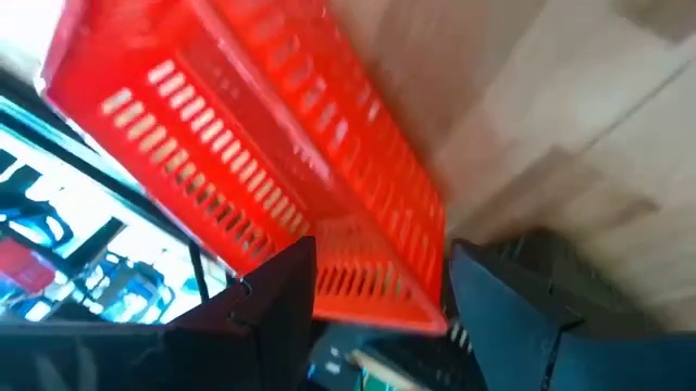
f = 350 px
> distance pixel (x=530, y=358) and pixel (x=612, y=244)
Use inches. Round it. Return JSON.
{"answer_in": 4}
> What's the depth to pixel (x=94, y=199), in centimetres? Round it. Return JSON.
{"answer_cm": 36}
